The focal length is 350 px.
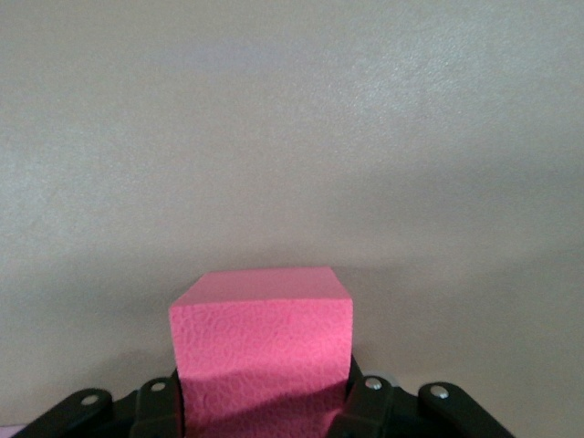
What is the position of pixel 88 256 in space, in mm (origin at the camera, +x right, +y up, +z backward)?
(-100, -18, -170)

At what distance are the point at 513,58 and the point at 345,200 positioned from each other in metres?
0.102

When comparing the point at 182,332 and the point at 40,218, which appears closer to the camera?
the point at 182,332

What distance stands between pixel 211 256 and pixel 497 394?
0.529 ft

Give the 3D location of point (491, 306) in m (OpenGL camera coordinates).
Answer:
(0.099, -0.043, -0.176)

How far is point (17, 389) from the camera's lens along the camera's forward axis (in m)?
0.177

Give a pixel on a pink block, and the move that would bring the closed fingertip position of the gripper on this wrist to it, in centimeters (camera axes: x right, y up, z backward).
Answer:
(261, 343), offset (0.0, 2.0, 5.0)

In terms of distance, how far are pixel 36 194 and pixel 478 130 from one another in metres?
0.212

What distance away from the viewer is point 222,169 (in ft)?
0.547

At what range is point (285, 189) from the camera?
0.552 feet

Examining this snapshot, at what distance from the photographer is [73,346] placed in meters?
0.175

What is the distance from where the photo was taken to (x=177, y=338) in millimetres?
112

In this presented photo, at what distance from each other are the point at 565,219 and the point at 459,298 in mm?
65

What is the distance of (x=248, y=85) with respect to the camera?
163mm

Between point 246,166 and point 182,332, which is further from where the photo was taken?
point 246,166

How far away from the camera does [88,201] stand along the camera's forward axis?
0.549ft

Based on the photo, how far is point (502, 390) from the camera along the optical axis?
7.04 inches
